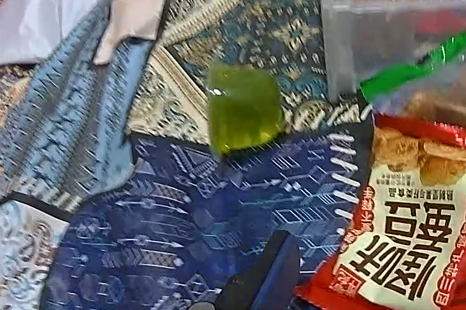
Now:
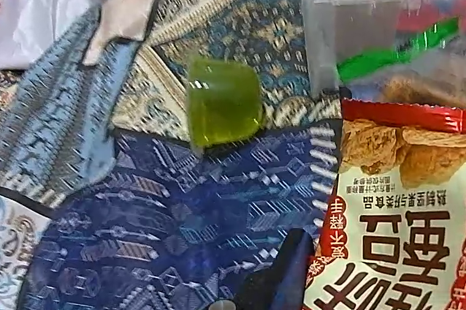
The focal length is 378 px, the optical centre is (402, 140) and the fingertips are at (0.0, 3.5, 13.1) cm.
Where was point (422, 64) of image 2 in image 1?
[442, 79]
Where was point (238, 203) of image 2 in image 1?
[261, 210]
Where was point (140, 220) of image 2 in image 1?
[163, 228]
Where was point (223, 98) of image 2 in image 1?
[243, 106]
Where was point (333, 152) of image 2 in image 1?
[354, 159]
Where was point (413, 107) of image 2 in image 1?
[429, 124]
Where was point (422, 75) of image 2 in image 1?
[443, 91]
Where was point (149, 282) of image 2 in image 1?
[175, 290]
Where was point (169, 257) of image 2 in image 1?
[193, 263]
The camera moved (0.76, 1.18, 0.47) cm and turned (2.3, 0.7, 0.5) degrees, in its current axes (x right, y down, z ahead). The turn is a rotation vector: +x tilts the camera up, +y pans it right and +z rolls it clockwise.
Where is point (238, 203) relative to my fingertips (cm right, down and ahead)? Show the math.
Same point in image 1: (261, 210)
Lens distortion: large, but it mostly cancels out here
With the camera's turn undone = (261, 210) rotated by (-2.3, -0.7, -0.5) degrees = (255, 227)
Shift in y = 227 − 203 = 24 px
Pixels from centre = 227 − 140 = 87 px
Depth = (focal length × move down − pixels from centre × move ahead) ÷ shift = (378 × 1.18 − 87 × 0.47) ÷ 24 = (446.04 − 40.89) ÷ 24 = 405.15 ÷ 24 = 16.9 cm
Right of the camera ≈ -8.0 cm
Down from the camera ≈ 3.0 cm
Offset = (right, down, depth) − fingertips = (-8.0, 3.0, 16.9) − (0.0, 3.5, 13.1) = (-8.0, -0.5, 3.8) cm
Would closing now pinch that exact spot? no
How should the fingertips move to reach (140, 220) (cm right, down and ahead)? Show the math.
Same point in image 1: (163, 228)
Lens distortion: large, but it mostly cancels out here
With the camera's turn undone = (163, 228) rotated by (-2.3, -0.7, -0.5) degrees = (155, 247)
Shift in y = 247 − 220 = 27 px
Pixels from centre = 247 − 140 = 107 px
Depth = (focal length × move down − pixels from centre × move ahead) ÷ shift = (378 × 1.18 − 107 × 0.47) ÷ 27 = (446.04 − 50.29) ÷ 27 = 395.75 ÷ 27 = 14.7 cm
Right of the camera ≈ -12.7 cm
Down from the camera ≈ 3.9 cm
Offset = (right, down, depth) − fingertips = (-12.7, 3.9, 14.7) − (0.0, 3.5, 13.1) = (-12.7, 0.4, 1.6) cm
Would closing now pinch that exact spot? no
